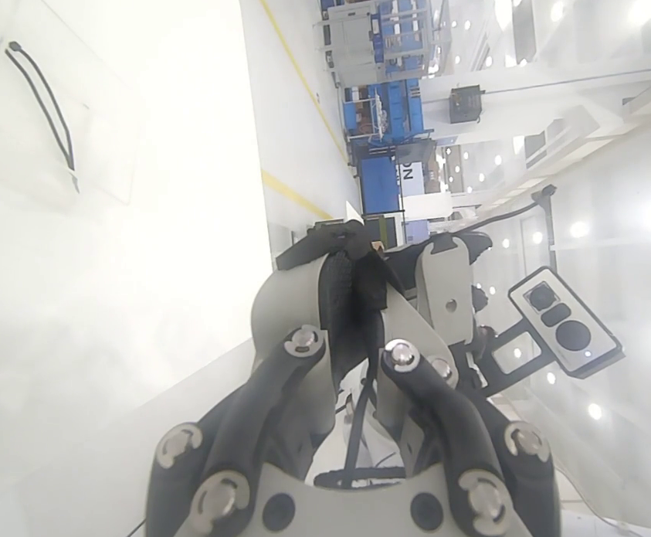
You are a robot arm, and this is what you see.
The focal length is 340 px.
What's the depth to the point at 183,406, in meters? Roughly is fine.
About 1.43 meters.
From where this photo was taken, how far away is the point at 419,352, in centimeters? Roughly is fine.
About 10 centimeters.
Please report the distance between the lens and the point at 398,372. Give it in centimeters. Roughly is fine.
Approximately 9 centimeters.
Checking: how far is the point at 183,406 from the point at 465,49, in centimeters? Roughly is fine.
Just about 636 centimeters.
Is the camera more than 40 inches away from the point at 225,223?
No
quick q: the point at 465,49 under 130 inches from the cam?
No
